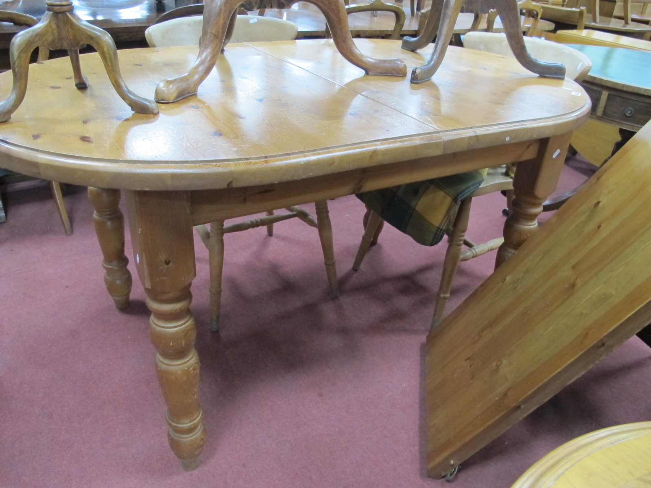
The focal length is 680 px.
What's the biggest dimension of the curved chair back rail seen at (239, 32) in metres? Roughly is fine. Answer: ~0.5m.
What is the maximum extent of the chair leg seen at (452, 260) in metres? Roughly is fine. Answer: ~0.4m.
Which sits further from the lens, the plaid fabric cushion seen at (424, 204) or the curved chair back rail seen at (239, 32)? Answer: The curved chair back rail.
